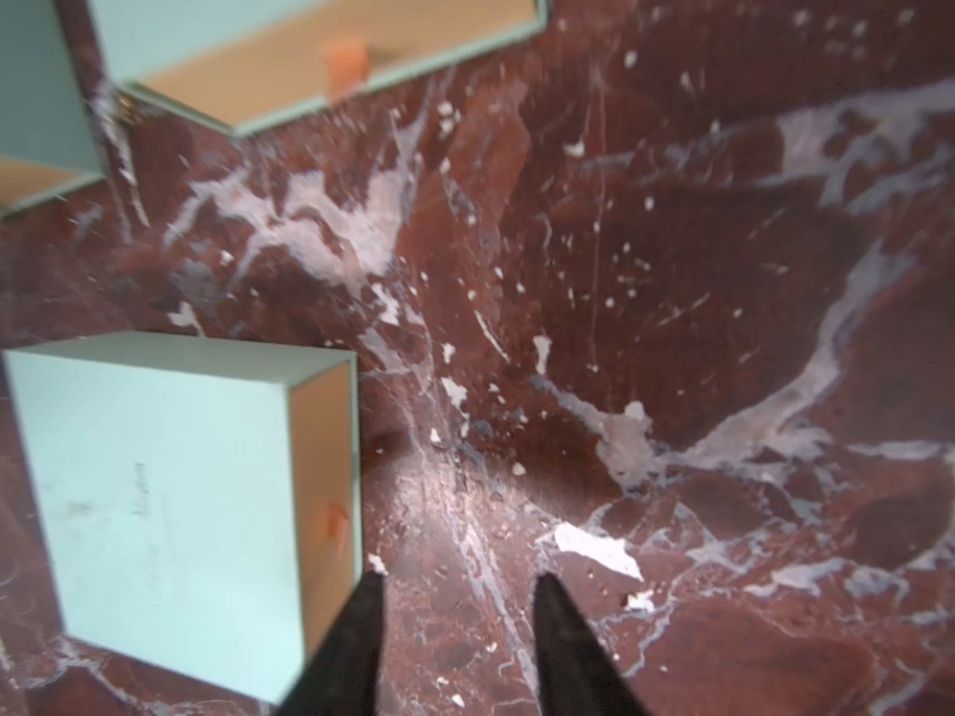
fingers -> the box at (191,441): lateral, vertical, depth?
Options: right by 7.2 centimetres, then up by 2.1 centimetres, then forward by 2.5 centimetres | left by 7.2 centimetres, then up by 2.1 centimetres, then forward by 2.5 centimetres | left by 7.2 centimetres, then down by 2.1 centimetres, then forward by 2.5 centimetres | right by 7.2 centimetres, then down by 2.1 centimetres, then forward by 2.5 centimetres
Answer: left by 7.2 centimetres, then up by 2.1 centimetres, then forward by 2.5 centimetres
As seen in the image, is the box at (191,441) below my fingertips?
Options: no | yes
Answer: no
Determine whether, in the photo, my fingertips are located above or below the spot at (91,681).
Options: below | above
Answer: above
